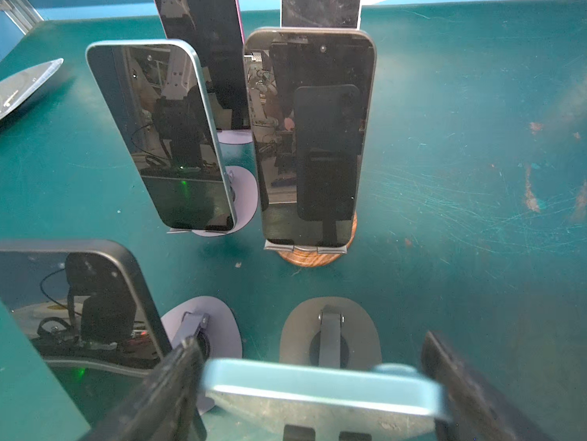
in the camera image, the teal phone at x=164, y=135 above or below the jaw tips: Above.
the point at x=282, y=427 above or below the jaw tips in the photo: Below.
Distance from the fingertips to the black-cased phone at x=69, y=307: 10.7 cm.
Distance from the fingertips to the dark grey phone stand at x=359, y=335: 14.7 cm.
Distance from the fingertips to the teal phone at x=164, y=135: 16.6 cm.
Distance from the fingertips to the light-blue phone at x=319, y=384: 2.7 cm.
